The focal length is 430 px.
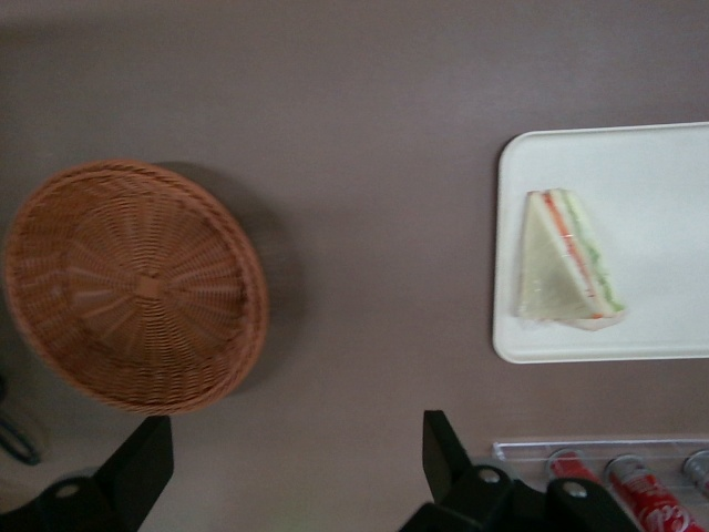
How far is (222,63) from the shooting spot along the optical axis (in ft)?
1.453

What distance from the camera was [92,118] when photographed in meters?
0.464

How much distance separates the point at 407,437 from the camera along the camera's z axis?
0.563m

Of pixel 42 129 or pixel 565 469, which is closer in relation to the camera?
pixel 42 129

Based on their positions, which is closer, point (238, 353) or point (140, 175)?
point (140, 175)

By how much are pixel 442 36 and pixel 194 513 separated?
2.280ft

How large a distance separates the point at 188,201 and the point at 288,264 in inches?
5.03

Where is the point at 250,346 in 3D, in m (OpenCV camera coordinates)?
(-0.117, 0.082, 0.470)

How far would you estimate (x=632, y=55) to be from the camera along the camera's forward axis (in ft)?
1.390

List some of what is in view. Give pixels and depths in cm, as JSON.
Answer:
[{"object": "cream tray", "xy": [641, 176], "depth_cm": 45.3}, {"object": "round reddish-brown basket", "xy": [133, 283], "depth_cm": 50.3}, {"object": "sandwich", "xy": [565, 259], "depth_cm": 47.6}]

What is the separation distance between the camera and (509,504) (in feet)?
0.311

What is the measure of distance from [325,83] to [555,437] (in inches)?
20.18

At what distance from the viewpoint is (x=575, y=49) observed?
16.71 inches

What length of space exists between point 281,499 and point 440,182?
481 millimetres

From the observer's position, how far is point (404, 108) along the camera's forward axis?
0.448 meters

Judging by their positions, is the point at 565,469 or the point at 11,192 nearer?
the point at 11,192

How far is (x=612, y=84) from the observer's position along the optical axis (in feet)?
1.417

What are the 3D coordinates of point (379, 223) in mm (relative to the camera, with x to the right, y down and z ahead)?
(25, -54, 484)
